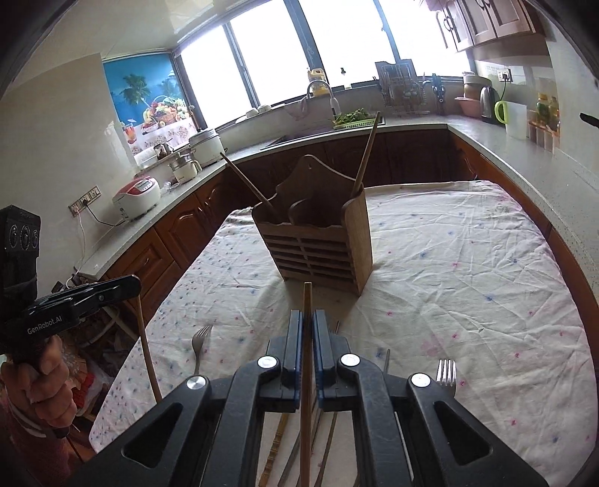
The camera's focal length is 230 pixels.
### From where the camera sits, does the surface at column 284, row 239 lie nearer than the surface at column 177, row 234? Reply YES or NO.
YES

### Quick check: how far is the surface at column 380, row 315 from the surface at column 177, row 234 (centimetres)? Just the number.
118.6

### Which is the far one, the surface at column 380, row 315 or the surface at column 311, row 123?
surface at column 311, row 123

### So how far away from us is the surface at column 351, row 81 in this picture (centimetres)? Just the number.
141.5

